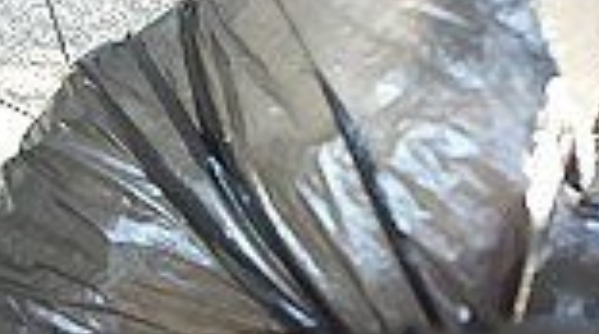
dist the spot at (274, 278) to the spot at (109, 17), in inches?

Just about 34.0 inches.

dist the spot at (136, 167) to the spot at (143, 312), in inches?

Just about 2.2 inches.

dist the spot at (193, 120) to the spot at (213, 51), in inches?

Just about 1.2 inches.

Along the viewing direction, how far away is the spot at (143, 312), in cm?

About 13.0 centimeters.

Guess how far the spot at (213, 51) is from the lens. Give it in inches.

The camera is 5.7 inches from the spot at (213, 51).

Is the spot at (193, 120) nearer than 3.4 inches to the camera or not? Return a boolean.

false

